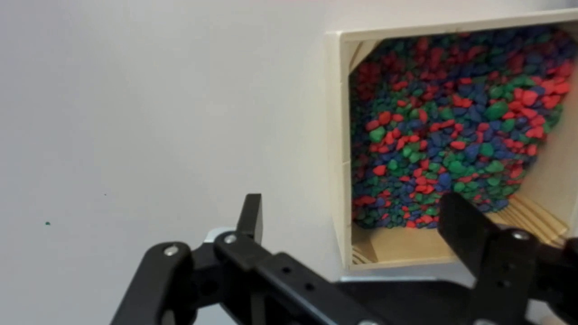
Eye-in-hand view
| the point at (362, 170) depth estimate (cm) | 20 |
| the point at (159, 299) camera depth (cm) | 9 |
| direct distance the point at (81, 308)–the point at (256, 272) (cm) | 28 |
